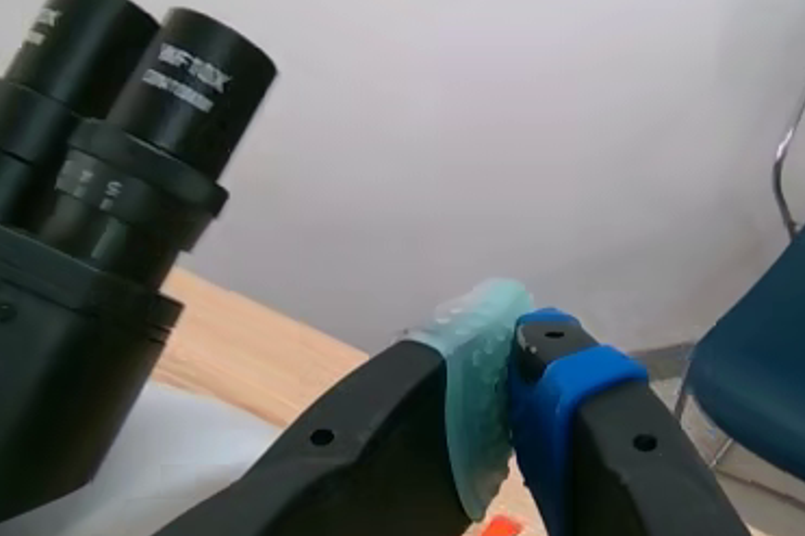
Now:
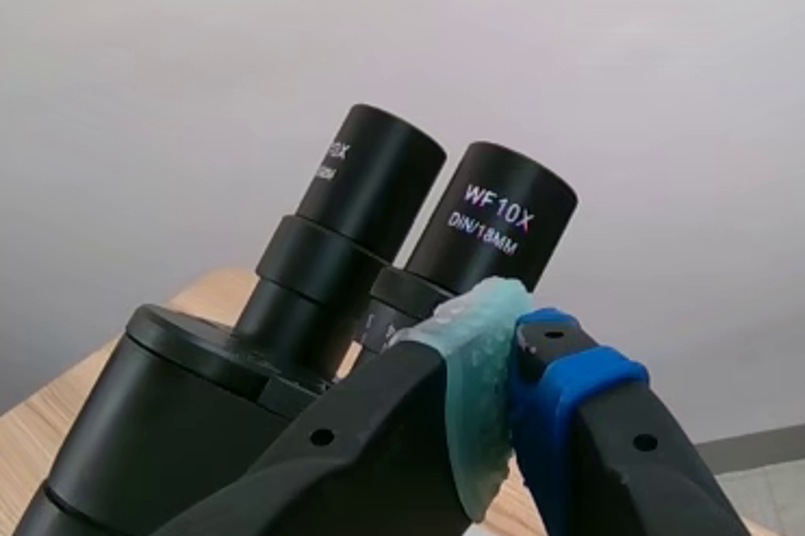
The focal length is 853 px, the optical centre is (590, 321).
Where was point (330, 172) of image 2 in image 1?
[40, 37]
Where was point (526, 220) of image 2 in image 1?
[221, 81]
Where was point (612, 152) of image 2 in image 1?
[414, 85]
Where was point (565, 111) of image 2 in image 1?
[364, 40]
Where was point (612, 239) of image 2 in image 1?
[417, 174]
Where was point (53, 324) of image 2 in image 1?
out of view
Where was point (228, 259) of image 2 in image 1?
out of view
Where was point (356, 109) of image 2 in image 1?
out of view
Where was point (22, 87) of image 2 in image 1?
out of view
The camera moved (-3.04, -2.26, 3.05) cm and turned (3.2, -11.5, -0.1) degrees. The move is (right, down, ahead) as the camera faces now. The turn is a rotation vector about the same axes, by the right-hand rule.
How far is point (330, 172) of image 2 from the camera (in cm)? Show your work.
Match in image 1: (40, 37)
Lens distortion: too large to triangulate
Estimated depth ≈ 21.0 cm
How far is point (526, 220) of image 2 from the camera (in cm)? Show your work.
Match in image 1: (221, 81)
Lens distortion: small
Corrected for the turn = (221, 81) rotated by (-3.2, 11.5, 0.1) degrees = (414, 144)
Disparity in x = 414 - 526 = -112 px
Pixels from centre = 414 - 590 = -176 px
Depth = (focal length × move right - pixels from centre × move ahead) / disparity = (853 × (-3.04) - (-176) × 3.05) / (-112) = (-2593.12 - (-536.8)) / (-112) = -2056.32 / (-112) = 18.4 cm
